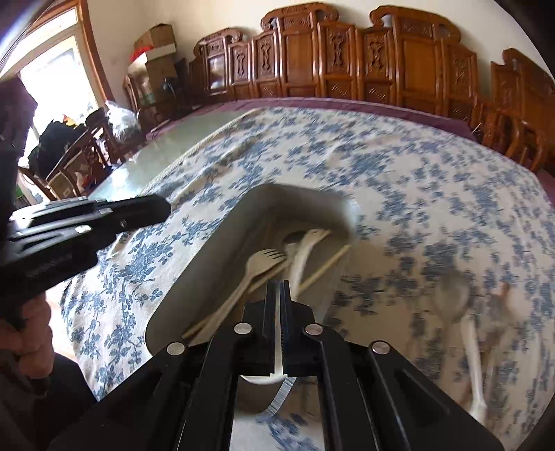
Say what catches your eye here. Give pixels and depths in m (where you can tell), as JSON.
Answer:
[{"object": "pale fork", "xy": [263, 260], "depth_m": 0.206}, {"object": "white-handled utensil", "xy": [473, 357]}, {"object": "metal spoon", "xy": [450, 294], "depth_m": 0.159}, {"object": "grey metal tray", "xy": [221, 256], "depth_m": 0.213}]

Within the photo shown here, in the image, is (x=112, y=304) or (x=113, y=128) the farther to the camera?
(x=113, y=128)

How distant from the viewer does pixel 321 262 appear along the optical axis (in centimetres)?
21.5

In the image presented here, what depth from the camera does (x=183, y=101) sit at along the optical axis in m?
1.444

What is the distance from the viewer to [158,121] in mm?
1355

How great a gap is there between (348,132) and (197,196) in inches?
13.55

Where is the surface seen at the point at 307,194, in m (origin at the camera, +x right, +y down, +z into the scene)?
(0.033, -0.042, 0.224)

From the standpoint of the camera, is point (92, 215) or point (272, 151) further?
point (272, 151)

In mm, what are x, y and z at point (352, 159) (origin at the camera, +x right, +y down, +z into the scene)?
(132, -131, 341)

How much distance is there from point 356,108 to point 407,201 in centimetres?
84.3

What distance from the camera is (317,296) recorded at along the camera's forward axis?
19.3 centimetres

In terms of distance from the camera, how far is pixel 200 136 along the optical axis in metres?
0.568

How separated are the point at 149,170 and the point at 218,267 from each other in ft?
1.477

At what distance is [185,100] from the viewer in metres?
1.461

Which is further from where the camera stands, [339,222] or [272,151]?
[272,151]

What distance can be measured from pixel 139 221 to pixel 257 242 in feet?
0.496

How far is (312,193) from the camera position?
8.61 inches

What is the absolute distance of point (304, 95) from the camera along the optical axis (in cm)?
110.1
